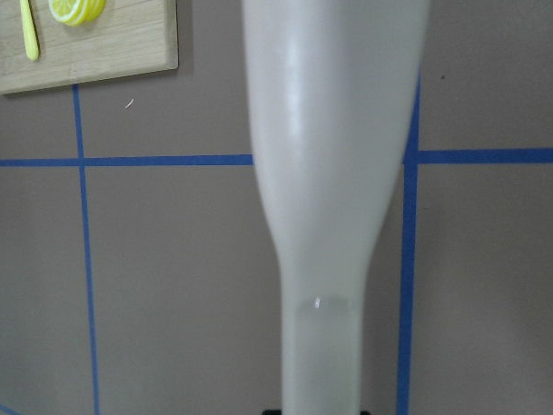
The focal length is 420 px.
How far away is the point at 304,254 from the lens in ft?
0.475

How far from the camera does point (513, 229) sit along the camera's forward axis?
29.2 centimetres

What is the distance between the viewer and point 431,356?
1.084 feet

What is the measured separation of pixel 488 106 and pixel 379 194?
19.0 cm

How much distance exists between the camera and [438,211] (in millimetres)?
316

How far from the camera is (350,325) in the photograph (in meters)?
0.138

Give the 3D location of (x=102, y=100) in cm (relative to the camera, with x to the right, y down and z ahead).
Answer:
(-20.2, -12.4, 48.9)

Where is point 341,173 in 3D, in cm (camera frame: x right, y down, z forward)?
(2.2, -1.1, 14.2)

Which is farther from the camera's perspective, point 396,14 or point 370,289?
point 370,289

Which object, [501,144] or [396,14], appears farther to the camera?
[501,144]

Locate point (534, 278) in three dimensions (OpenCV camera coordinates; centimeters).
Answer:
(17.9, 4.9, 28.9)

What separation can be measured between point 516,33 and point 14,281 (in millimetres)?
690

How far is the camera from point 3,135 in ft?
1.969

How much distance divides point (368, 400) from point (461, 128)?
0.238m

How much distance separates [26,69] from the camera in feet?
1.734

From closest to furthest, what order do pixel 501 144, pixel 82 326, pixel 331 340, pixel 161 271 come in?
pixel 331 340, pixel 501 144, pixel 161 271, pixel 82 326

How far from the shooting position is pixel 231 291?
0.424 metres

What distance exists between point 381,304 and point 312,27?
26.5 centimetres

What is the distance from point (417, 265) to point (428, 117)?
114mm

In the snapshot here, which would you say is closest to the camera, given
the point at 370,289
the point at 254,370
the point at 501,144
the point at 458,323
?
the point at 501,144

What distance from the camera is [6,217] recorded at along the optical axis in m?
0.618

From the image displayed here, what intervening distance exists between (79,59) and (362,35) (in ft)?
1.445

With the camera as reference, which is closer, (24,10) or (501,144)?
(501,144)
